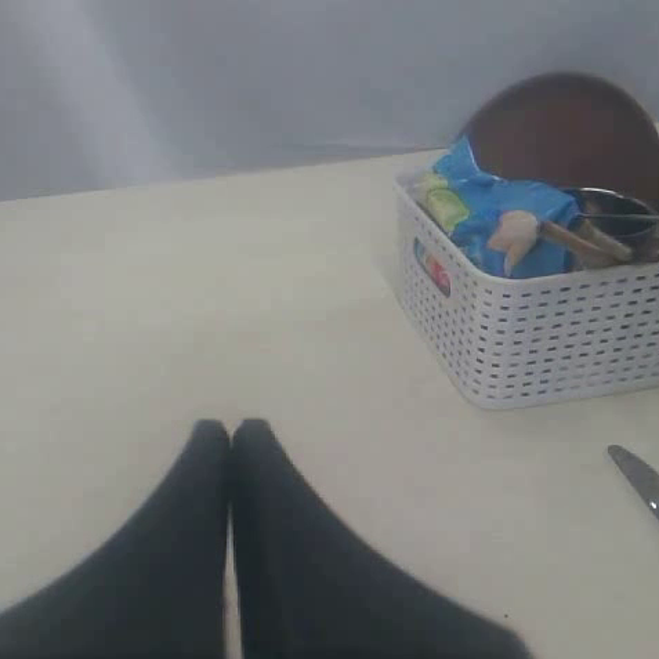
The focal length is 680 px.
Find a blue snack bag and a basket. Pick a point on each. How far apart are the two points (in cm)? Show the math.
Blue snack bag: at (496, 235), depth ≈ 36.1 cm
Basket: at (594, 332), depth ≈ 36.0 cm
Difference in the image plane ≈ 7.2 cm
Depth difference = 36.1 - 36.0 = 0.1 cm
Straight-line distance = √(difference in the image plane² + depth difference²) = √(7.2² + 0.1²) = 7.2 cm
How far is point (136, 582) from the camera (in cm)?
6.6
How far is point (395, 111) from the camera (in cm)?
70.8
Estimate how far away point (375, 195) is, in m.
0.63
